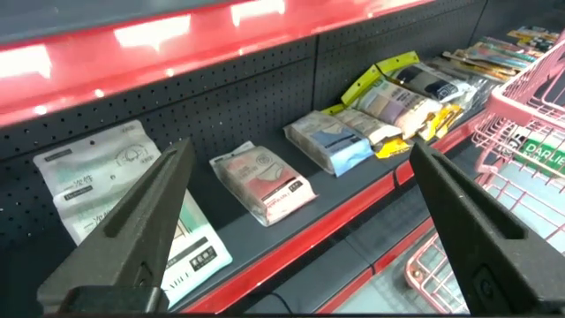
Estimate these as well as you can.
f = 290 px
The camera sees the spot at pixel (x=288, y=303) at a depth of 83.8 centimeters.
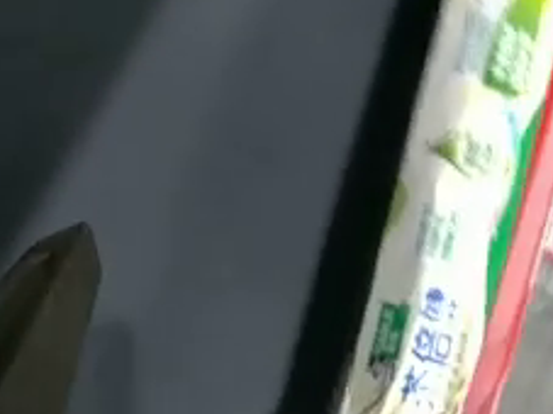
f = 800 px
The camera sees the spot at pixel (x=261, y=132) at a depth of 27.6 centimeters.
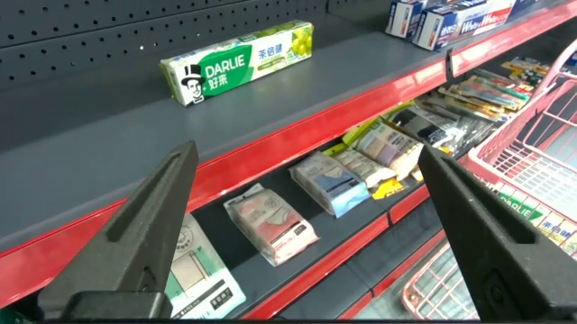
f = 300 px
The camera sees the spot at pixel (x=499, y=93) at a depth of 110.9 centimeters.
